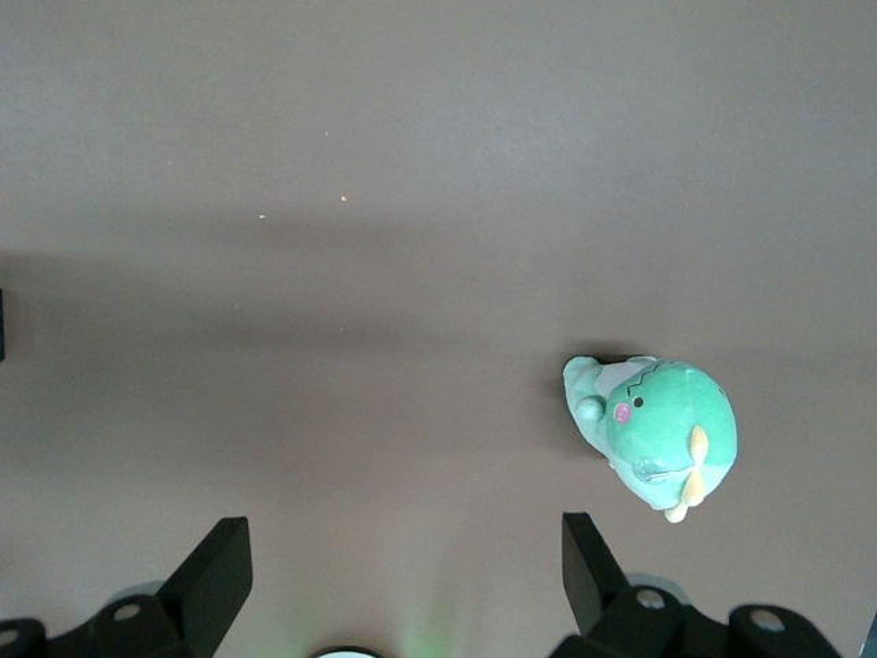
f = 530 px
hand lateral shift for the plush dinosaur located at (658, 432):
7.2 inches to the right
approach-axis distance from the fingertips to the plush dinosaur located at (658, 432):
9.6 inches
